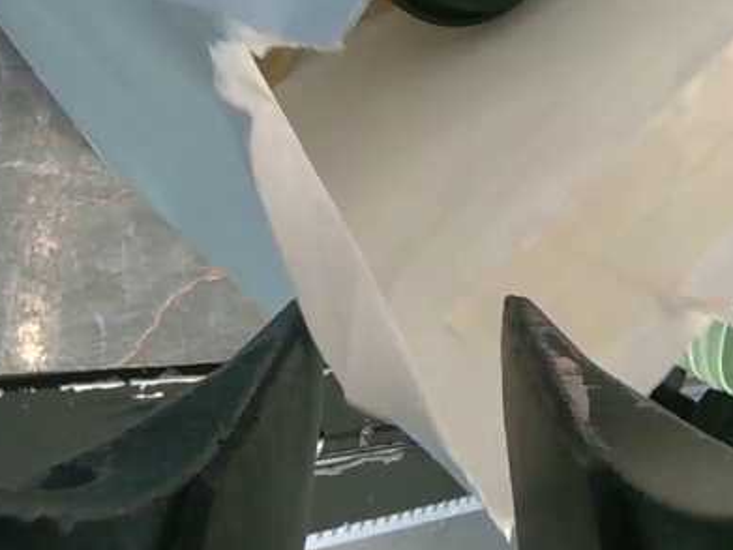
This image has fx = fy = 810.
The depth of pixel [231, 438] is 8.6 cm.
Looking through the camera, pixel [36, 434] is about 39.0 cm away.
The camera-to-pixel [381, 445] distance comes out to 52.9 cm.
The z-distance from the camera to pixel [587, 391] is 9.6 cm.
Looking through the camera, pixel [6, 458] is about 38.5 cm away.
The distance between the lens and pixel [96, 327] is 38.9 cm.
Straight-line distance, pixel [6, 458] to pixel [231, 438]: 34.1 cm.
